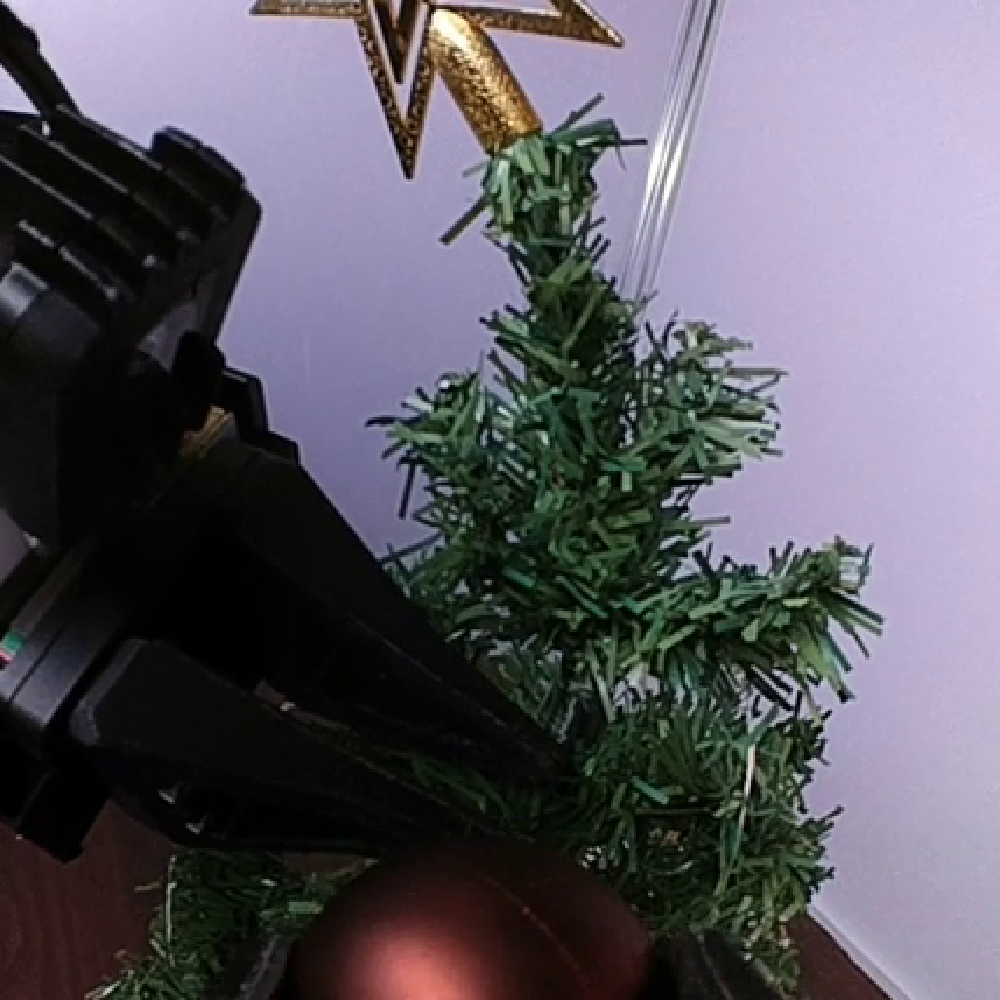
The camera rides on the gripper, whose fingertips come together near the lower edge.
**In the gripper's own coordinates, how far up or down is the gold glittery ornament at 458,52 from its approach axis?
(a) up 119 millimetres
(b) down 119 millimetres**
(a)

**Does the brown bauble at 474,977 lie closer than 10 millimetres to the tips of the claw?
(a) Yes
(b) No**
(b)

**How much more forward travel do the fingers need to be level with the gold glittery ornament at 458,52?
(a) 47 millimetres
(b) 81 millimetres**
(b)

